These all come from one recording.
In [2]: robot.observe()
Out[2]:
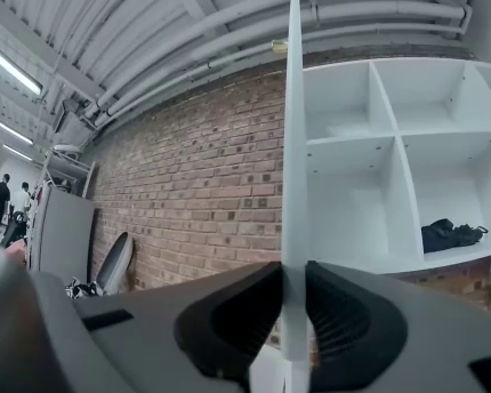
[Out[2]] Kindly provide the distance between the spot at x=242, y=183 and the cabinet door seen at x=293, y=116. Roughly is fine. Approx. 74 centimetres
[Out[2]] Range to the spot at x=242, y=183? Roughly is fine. Approx. 87 centimetres
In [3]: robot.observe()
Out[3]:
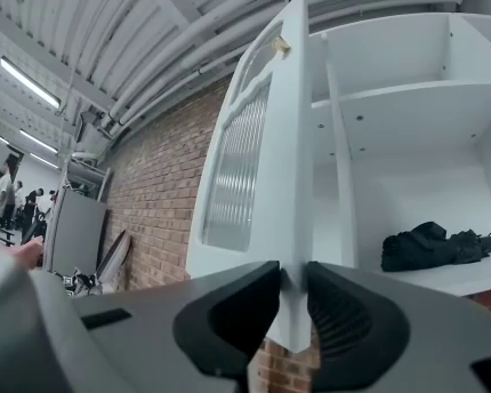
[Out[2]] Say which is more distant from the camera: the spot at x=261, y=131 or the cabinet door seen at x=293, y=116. The spot at x=261, y=131
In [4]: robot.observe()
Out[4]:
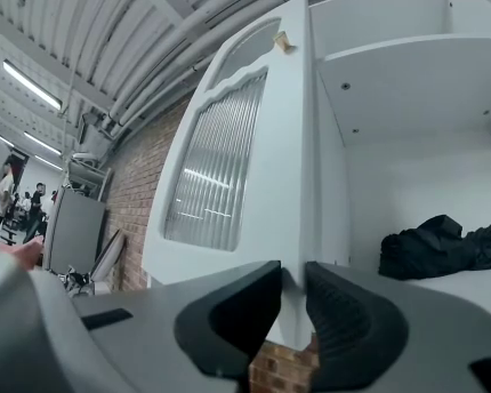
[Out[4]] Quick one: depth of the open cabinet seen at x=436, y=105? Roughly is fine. Approx. 16 centimetres
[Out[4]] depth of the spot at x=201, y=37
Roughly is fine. Approx. 94 centimetres
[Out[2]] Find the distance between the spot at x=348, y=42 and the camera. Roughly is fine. Approx. 77 centimetres
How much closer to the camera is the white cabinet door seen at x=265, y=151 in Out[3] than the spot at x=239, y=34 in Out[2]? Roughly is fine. 71 centimetres
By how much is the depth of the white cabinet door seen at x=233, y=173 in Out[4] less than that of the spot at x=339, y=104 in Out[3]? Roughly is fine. 4 centimetres
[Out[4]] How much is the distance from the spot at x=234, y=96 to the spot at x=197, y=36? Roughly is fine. Approx. 145 centimetres
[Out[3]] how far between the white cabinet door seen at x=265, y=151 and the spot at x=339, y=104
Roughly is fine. Approx. 22 centimetres
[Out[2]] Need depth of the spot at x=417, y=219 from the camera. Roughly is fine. Approx. 24 centimetres
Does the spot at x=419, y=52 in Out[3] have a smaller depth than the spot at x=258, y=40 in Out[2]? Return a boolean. True
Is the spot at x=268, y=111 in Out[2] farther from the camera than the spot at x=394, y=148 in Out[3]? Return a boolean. True
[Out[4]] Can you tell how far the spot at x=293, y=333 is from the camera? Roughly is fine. Approx. 11 centimetres
